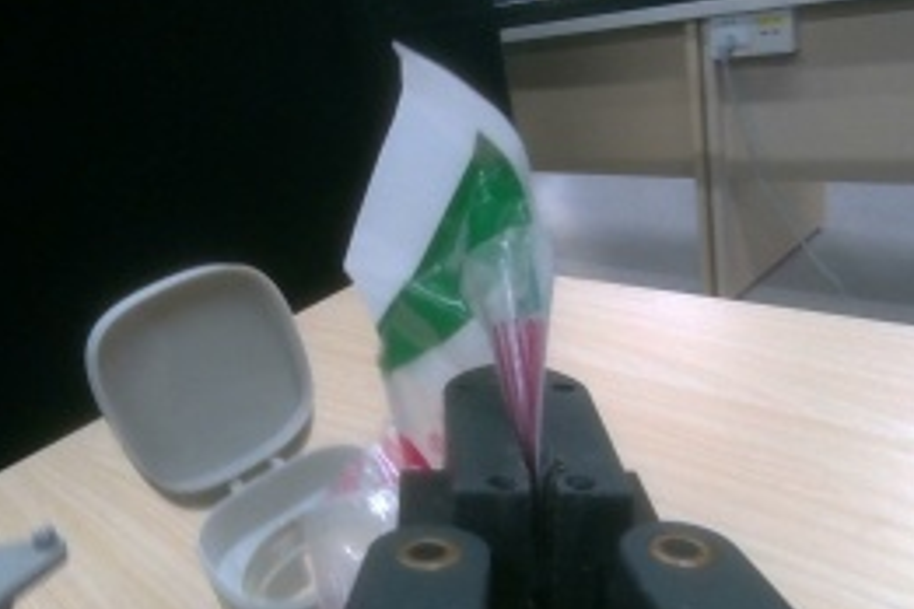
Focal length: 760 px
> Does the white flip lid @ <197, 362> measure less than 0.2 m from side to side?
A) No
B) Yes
B)
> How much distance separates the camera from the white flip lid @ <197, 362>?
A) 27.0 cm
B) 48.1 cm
A)
